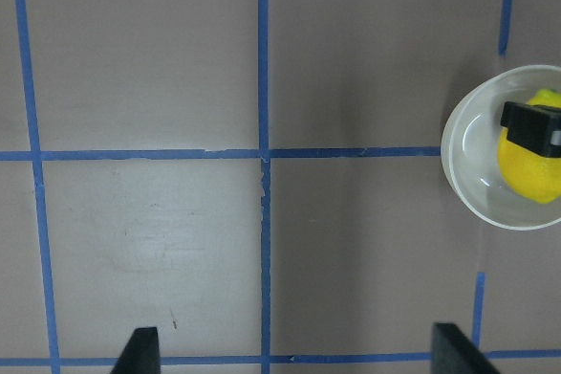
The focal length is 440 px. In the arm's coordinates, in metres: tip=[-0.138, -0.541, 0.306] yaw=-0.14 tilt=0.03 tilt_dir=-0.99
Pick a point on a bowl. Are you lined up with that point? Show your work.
Bowl: at (468, 146)
Where the gripper would land: (266, 188)
Gap right in the image ≈ 0.211 m
Gap up in the image ≈ 0.041 m
Image right, in the arm's axes = (cos(yaw), sin(yaw)) = (cos(-0.14), sin(-0.14)) = (0.990, -0.140)
Image up, in the arm's axes = (-sin(yaw), cos(yaw)) = (0.140, 0.990)
Move = gap right × image right + gap up × image up = 0.211 × (0.990, -0.140) + 0.041 × (0.140, 0.990) = (0.215, 0.011) m
New position = tip + move = (-0.138, -0.541) + (0.215, 0.011) = (0.077, -0.530) m
Distance to move = √(0.215² + 0.011²) = 0.215 m
Lined up (within 0.02 m)? 0.215 ≥ 0.02, so no
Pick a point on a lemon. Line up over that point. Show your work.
Lemon: at (532, 175)
Where the gripper would land: (266, 188)
Gap right in the image ≈ 0.246 m
Gap up in the image ≈ 0.017 m
Image right, in the arm's axes = (cos(yaw), sin(yaw)) = (cos(-0.14), sin(-0.14)) = (0.990, -0.140)
Image up, in the arm's axes = (-sin(yaw), cos(yaw)) = (0.140, 0.990)
Move = gap right × image right + gap up × image up = 0.246 × (0.990, -0.140) + 0.017 × (0.140, 0.990) = (0.246, -0.018) m
New position = tip + move = (-0.138, -0.541) + (0.246, -0.018) = (0.108, -0.559) m
Distance to move = √(0.246² + (-0.018)²) = 0.247 m
Already lined up (within 0.02 m)? 0.247 ≥ 0.02, so no
